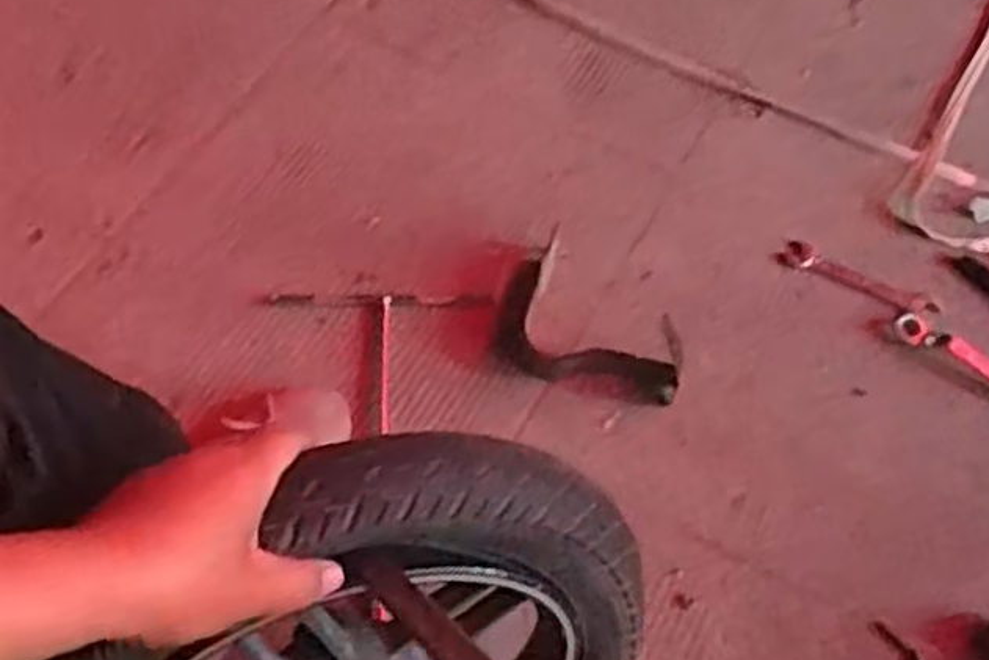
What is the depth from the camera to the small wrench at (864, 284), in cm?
93.9
